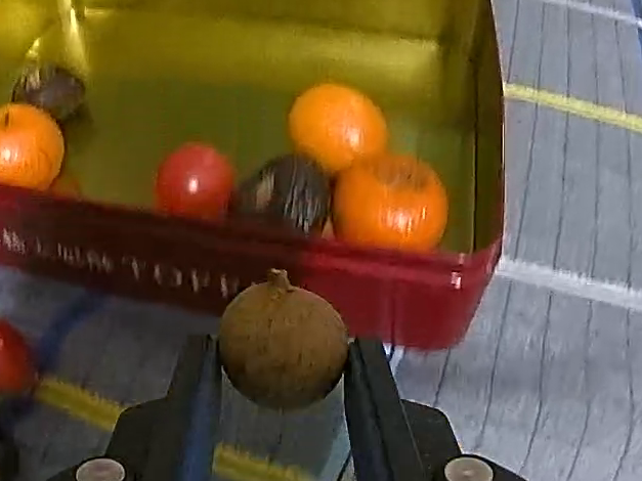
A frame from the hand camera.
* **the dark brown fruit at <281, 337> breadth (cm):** 2.5
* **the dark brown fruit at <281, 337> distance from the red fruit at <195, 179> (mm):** 117
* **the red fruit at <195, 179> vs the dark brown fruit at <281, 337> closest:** dark brown fruit
